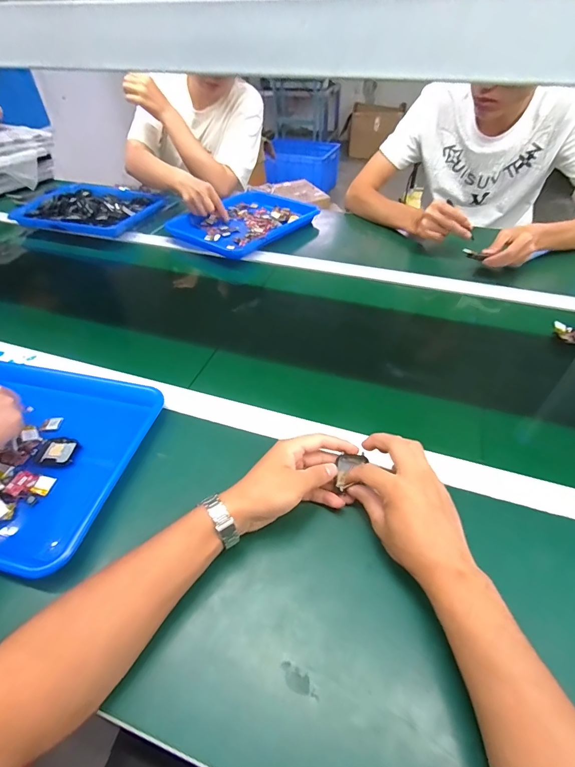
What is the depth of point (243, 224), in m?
0.90
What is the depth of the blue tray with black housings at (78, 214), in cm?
94.7
